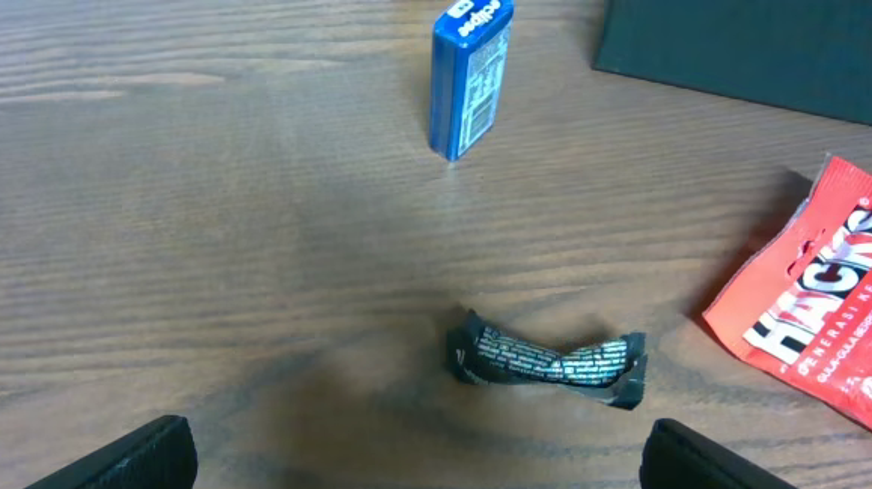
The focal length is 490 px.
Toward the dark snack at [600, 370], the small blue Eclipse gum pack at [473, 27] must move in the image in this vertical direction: down.
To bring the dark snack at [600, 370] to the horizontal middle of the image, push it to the left.
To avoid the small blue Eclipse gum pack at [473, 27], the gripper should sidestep left.
